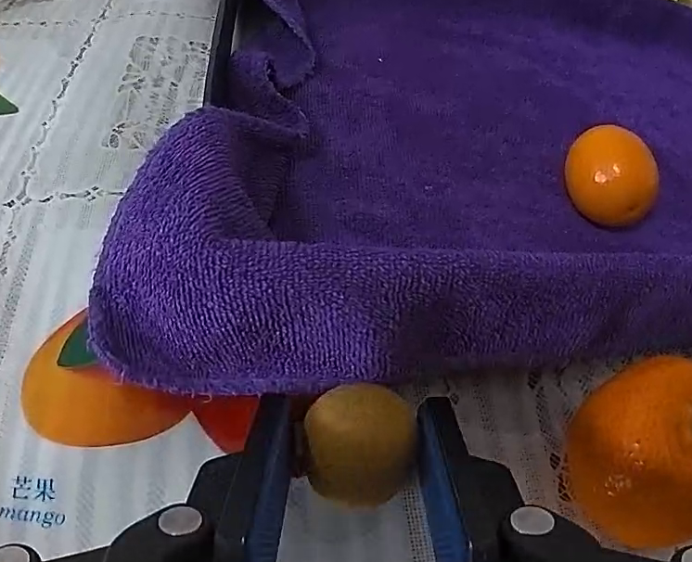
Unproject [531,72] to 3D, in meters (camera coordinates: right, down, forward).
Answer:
(0.084, -0.093, 0.235)

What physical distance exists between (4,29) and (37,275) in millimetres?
165

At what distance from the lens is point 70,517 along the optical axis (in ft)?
0.343

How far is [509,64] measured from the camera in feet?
0.775

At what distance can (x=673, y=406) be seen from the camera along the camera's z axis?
99mm

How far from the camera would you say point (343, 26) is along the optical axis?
23.5cm

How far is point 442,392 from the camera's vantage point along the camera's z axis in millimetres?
137

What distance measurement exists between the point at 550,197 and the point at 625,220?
2.7 cm

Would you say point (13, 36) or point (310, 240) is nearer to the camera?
point (310, 240)

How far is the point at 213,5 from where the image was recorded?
24.5 cm

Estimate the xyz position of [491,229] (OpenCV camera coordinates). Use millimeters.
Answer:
(43, -15, 166)

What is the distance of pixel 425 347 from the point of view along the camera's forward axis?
11.7cm

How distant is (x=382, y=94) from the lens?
0.674 ft

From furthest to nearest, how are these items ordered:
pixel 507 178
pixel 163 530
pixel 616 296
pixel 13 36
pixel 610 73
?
pixel 610 73 > pixel 13 36 > pixel 507 178 > pixel 616 296 > pixel 163 530

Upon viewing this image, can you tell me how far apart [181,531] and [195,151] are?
8.1cm

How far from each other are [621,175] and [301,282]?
0.111m

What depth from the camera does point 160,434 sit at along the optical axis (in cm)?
12.0

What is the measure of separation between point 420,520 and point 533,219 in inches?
3.97

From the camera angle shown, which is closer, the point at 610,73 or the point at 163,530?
the point at 163,530

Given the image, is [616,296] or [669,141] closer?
[616,296]

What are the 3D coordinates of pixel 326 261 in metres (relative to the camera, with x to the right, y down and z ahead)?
(-0.004, -0.004, 0.108)

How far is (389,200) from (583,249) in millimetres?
63

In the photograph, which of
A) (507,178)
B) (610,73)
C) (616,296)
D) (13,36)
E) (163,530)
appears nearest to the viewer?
(163,530)
